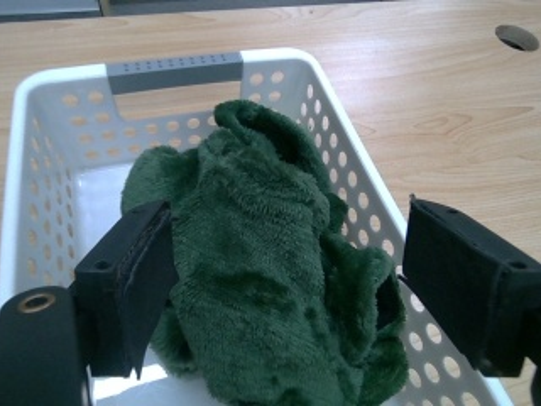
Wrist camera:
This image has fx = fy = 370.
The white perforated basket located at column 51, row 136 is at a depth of 20.8 cm.
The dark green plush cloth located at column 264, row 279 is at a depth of 13.8 cm.
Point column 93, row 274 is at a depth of 6.4 cm.
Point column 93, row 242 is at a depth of 21.9 cm.
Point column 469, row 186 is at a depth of 29.2 cm.
